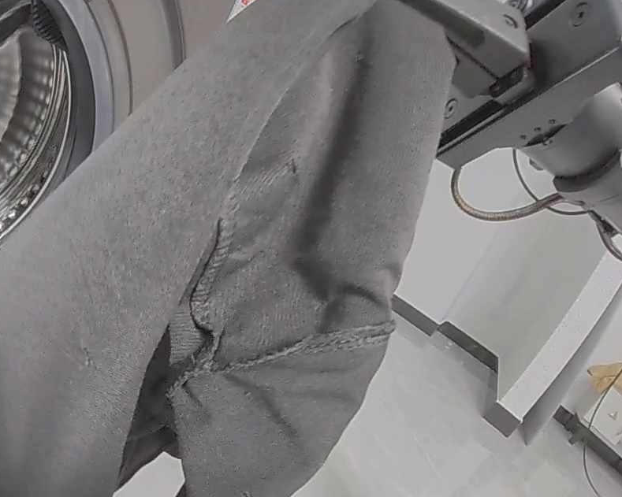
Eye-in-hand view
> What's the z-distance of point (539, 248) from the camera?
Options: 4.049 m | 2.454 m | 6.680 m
2.454 m
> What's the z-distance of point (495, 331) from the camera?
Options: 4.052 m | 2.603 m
2.603 m
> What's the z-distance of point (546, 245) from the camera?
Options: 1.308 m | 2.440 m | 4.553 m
2.440 m
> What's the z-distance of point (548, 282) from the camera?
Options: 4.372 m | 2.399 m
2.399 m
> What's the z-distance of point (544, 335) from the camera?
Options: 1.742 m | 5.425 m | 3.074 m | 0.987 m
1.742 m
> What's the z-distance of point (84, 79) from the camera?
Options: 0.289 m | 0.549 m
0.289 m
